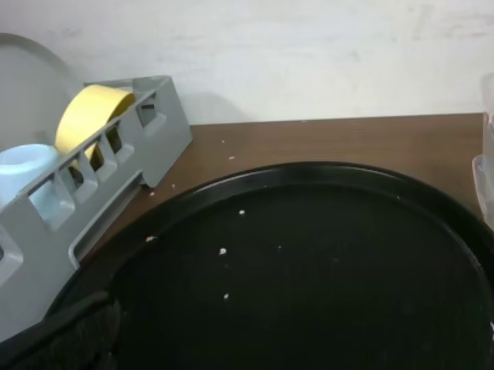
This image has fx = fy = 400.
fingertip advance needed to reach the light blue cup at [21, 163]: 26.9 centimeters
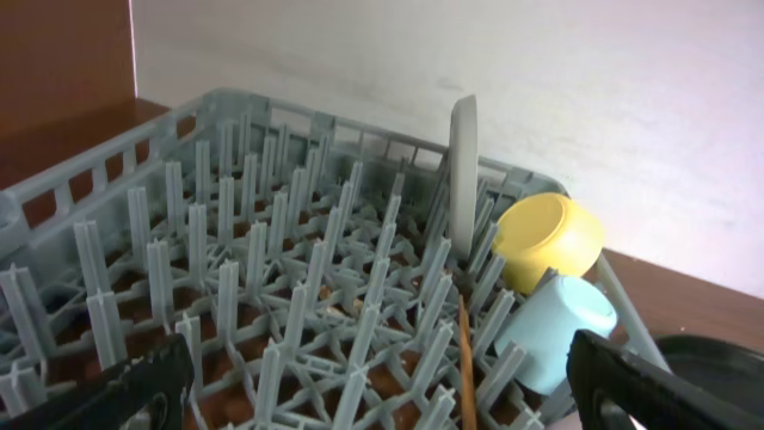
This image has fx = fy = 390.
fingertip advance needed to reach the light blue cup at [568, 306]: 17.1 centimeters
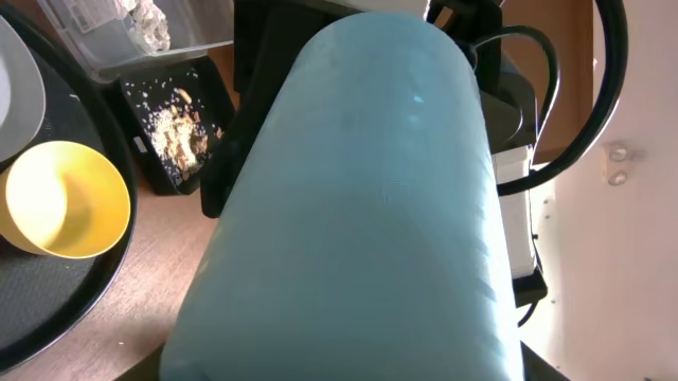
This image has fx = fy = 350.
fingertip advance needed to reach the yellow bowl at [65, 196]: 26.3 centimeters
